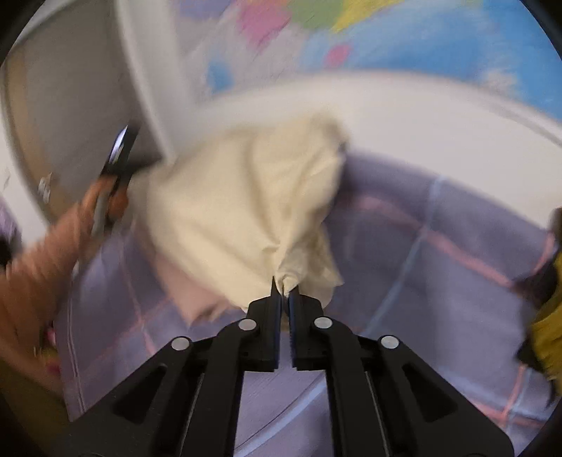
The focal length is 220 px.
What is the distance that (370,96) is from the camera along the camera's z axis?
0.197m

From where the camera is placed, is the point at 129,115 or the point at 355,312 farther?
the point at 129,115

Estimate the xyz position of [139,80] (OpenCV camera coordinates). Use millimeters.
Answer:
(-899, -915, 891)

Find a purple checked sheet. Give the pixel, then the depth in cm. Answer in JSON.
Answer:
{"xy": [438, 264], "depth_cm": 16.9}

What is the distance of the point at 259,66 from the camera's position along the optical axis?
0.287 metres

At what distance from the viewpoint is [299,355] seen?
6.4cm

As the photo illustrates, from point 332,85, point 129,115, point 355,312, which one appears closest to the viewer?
point 355,312

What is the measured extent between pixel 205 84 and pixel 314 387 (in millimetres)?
622

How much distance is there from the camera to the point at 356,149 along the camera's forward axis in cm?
25.7

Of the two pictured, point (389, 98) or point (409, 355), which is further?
point (389, 98)

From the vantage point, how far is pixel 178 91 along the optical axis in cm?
59.3

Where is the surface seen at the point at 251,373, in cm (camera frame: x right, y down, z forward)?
(-2.4, 10.6, 13.1)

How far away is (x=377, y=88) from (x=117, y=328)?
1.289ft

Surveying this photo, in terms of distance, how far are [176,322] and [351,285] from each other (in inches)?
6.74

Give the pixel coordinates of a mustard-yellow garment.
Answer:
[548,333]

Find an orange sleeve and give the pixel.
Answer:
[42,266]

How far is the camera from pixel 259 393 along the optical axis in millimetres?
118

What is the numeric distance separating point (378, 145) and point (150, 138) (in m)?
1.422

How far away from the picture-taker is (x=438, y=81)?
12.8cm

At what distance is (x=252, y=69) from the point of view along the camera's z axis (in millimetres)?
303
